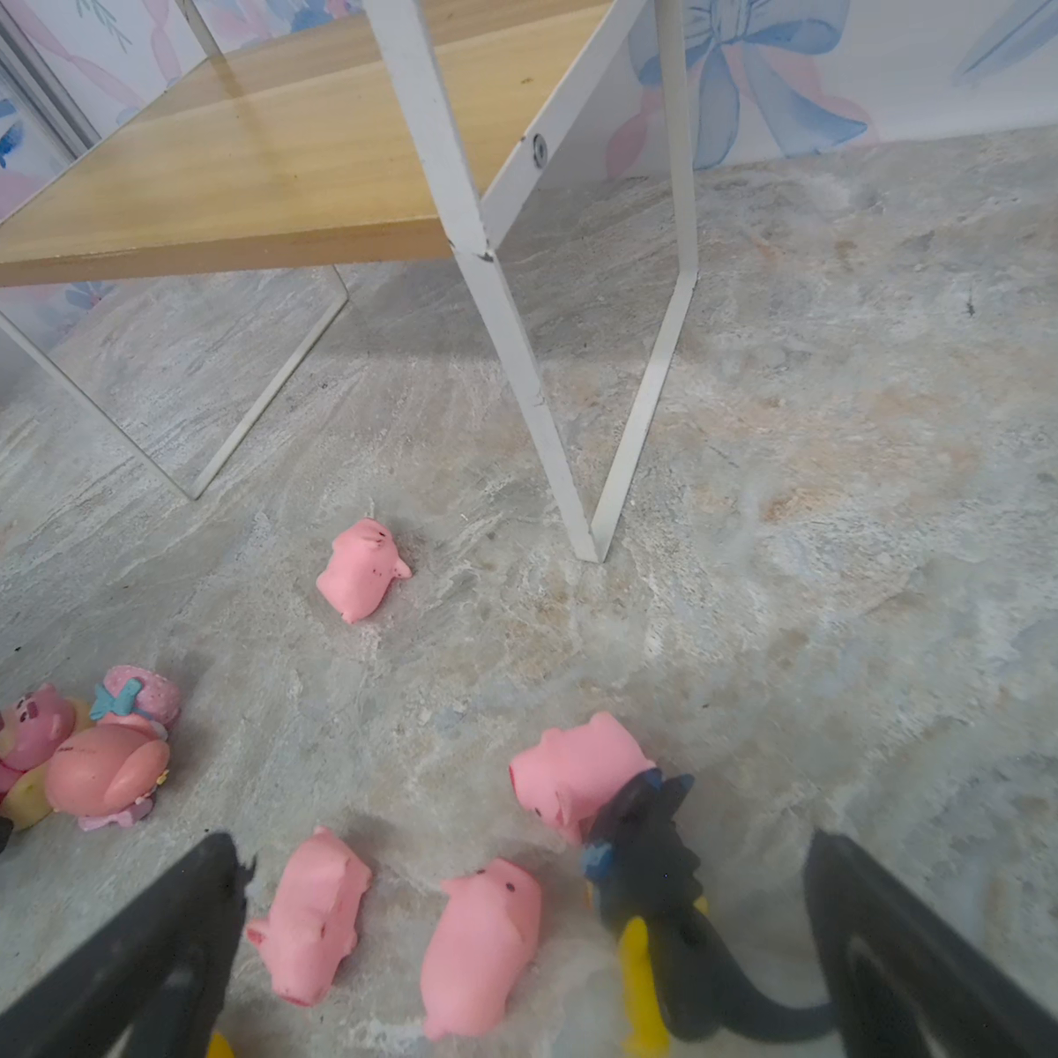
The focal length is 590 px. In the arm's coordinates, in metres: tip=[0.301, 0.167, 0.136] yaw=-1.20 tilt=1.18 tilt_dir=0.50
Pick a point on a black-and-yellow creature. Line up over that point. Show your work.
Black-and-yellow creature: at (648, 889)
Going straight down, the gripper lands at: (628, 946)
Error right in the image ≈ 0.007 m
Error up in the image ≈ 0.012 m
Image right, in the arm's axes = (cos(yaw), sin(yaw)) = (cos(-1.20), sin(-1.20)) = (0.362, -0.932)
Image up, in the arm's axes = (-sin(yaw), cos(yaw)) = (0.932, 0.362)
Move = error right · image right + error up · image up = 0.007 · (0.362, -0.932) + 0.012 · (0.932, 0.362) = (0.014, -0.002) m
Target = tip + move = (0.301, 0.167) + (0.014, -0.002) = (0.315, 0.165) m
Distance to move = √(0.014² + (-0.002)²) = 0.014 m
Already lined up (within 0.02 m)? 0.014 < 0.02, so yes
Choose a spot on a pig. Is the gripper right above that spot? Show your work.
Pig: at (309, 915)
Going straight down, the gripper lands at: (628, 946)
Error right in the image ≈ -0.108 m
Error up in the image ≈ 0.011 m
Image right, in the arm's axes = (cos(yaw), sin(yaw)) = (cos(-1.20), sin(-1.20)) = (0.362, -0.932)
Image up, in the arm's axes = (-sin(yaw), cos(yaw)) = (0.932, 0.362)
Move = error right · image right + error up · image up = -0.108 · (0.362, -0.932) + 0.011 · (0.932, 0.362) = (-0.029, 0.105) m
Target = tip + move = (0.301, 0.167) + (-0.029, 0.105) = (0.272, 0.272) m
Distance to move = √((-0.029)² + 0.105²) = 0.109 m
Lined up (within 0.02 m)? 0.109 ≥ 0.02, so no
